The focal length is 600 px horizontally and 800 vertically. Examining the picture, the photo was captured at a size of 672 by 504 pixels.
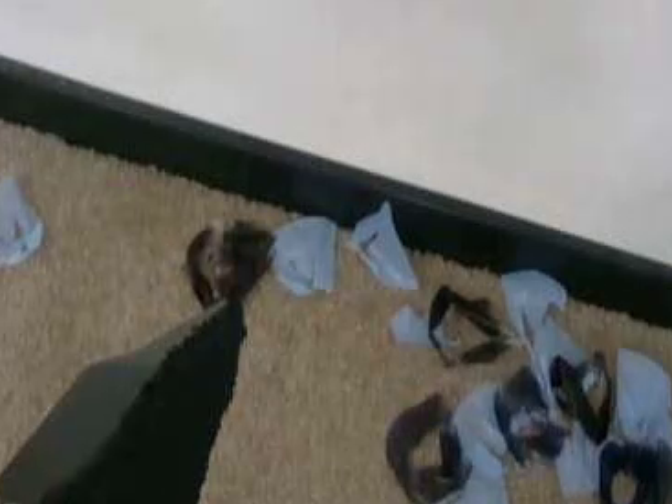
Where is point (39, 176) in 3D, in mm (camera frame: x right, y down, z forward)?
(-220, -41, 491)

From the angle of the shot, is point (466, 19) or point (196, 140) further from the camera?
point (196, 140)

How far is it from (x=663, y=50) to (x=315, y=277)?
0.263 metres

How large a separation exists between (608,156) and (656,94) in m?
0.046

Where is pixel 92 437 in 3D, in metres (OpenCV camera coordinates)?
(-0.033, 0.019, 0.085)

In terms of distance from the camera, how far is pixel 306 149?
1.497 ft

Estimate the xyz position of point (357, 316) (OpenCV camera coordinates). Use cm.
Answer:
(1.8, 3.7, 44.9)

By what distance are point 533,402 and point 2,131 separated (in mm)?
437

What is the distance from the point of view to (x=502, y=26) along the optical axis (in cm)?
34.7

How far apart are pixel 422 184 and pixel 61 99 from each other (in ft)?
0.896

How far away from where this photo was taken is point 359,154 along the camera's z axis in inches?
17.51

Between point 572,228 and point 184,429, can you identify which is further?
point 572,228

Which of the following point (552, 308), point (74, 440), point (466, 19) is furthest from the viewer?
point (552, 308)

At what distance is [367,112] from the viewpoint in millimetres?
419

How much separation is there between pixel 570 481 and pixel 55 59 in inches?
17.14

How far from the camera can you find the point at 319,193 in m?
0.464

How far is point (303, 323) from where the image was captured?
0.445 meters

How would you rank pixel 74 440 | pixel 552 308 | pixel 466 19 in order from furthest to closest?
pixel 552 308 → pixel 466 19 → pixel 74 440

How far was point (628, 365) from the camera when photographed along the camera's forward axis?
1.375ft

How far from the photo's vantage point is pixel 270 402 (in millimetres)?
418

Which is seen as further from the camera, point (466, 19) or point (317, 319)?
point (317, 319)

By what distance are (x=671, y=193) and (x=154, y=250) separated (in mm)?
372

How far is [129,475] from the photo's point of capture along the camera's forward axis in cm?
8.7
